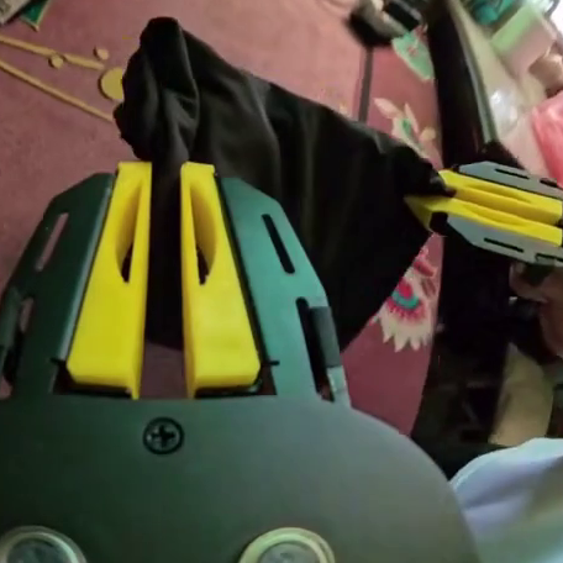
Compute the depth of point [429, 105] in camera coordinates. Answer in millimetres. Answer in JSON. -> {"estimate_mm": 601}
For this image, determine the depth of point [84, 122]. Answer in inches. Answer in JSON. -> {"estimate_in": 10.3}
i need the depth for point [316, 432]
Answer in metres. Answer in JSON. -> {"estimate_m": 0.061}
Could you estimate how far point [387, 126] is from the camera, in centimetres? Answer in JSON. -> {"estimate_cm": 49.6}
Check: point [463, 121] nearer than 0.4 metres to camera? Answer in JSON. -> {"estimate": false}
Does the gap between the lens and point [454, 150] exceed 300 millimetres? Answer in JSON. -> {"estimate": true}
